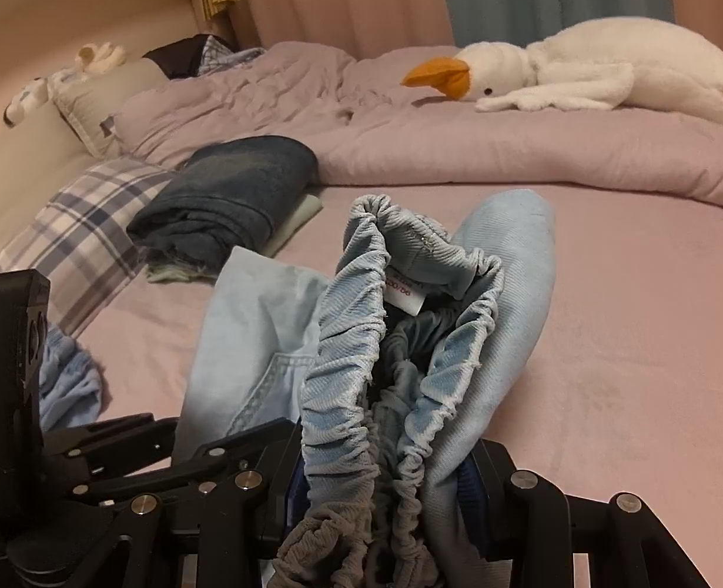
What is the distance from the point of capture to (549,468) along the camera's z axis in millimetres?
158

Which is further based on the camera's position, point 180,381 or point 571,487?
point 180,381

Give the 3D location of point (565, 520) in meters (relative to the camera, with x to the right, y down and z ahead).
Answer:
(0.041, 0.046, 0.055)

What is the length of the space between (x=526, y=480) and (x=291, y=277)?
0.515 ft

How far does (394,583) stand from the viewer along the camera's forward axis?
0.08 m

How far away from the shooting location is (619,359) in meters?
0.20

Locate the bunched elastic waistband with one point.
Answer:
(362, 362)

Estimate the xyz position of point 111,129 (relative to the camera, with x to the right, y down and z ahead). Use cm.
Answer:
(-57.2, -37.9, 62.5)

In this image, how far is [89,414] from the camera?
0.923ft

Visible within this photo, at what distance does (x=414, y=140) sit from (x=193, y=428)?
41.4 cm

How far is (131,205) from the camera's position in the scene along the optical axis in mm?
472

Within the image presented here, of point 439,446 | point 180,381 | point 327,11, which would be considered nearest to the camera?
point 439,446

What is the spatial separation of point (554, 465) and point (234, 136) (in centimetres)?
70.8

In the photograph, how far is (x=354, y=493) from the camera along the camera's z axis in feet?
0.25

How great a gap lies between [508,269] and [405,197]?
0.35 meters

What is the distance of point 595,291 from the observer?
0.24m

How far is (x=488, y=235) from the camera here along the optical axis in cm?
10.8

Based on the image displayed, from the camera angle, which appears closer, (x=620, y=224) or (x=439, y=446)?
(x=439, y=446)
